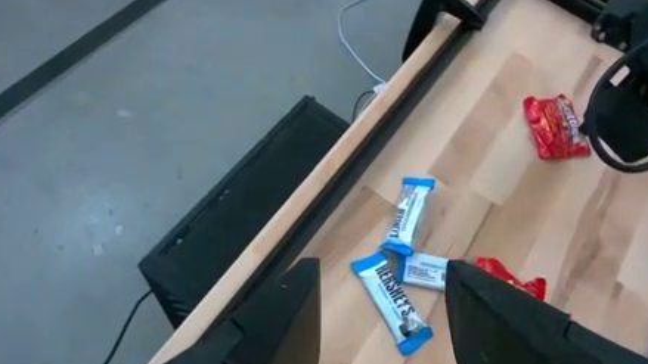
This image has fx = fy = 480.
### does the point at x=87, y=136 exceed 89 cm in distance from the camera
Yes

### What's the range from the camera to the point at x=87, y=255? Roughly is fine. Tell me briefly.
Depth: 127 cm.

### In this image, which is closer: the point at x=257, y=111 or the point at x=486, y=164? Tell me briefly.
The nearer one is the point at x=486, y=164.

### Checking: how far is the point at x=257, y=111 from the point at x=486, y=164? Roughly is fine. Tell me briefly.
I get 109 cm.

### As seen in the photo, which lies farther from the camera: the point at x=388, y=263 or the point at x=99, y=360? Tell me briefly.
The point at x=99, y=360 sits farther back.

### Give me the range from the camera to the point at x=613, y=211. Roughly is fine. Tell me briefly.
Approximately 50 cm.

